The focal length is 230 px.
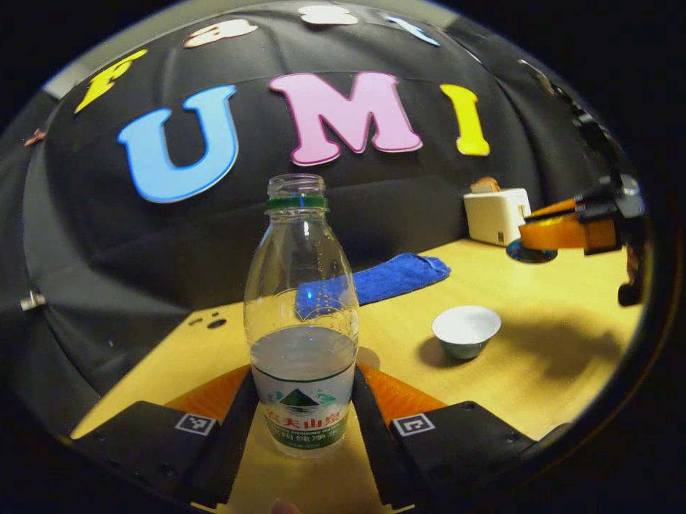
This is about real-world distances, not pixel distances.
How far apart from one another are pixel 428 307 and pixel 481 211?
1.347ft

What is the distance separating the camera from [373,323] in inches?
14.56

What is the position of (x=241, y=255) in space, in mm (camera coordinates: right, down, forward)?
(-239, -6, 514)

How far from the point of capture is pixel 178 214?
0.43 m

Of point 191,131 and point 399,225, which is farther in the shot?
point 399,225

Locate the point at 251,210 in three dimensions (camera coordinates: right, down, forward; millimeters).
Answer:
(-202, -119, 480)

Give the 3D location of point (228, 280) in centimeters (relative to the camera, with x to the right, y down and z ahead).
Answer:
(-28.6, 6.9, 52.9)

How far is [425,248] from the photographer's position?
64.7cm

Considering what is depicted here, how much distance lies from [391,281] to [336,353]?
15.60 inches

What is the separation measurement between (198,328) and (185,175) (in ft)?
1.36

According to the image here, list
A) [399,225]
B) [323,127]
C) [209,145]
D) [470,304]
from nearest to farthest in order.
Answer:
[470,304] < [209,145] < [323,127] < [399,225]

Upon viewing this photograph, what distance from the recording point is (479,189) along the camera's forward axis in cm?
58.7

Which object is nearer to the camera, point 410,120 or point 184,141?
point 184,141

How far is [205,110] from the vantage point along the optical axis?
359 millimetres

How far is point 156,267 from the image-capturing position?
45.4cm

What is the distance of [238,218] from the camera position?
1.567 feet

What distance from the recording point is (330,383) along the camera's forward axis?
97 millimetres

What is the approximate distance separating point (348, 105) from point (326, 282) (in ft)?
1.82

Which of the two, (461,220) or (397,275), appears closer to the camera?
(397,275)

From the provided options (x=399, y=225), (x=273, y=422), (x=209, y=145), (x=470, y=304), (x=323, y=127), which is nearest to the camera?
(x=273, y=422)

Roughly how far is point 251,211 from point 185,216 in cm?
16.2

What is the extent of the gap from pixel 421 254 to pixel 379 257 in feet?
0.43

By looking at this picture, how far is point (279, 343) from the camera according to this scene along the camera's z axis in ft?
0.31
